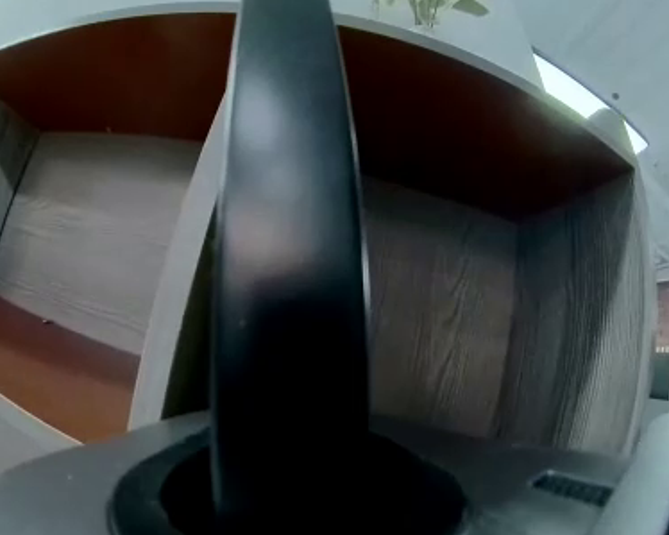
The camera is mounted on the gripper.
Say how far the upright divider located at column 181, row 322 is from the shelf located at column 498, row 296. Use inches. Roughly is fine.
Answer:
11 in
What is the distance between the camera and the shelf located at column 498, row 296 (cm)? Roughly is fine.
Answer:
25 cm
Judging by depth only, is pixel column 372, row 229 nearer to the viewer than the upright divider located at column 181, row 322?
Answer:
No
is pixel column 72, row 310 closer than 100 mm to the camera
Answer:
No
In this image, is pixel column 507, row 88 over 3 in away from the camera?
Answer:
Yes
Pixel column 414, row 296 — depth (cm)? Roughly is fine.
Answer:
23 cm
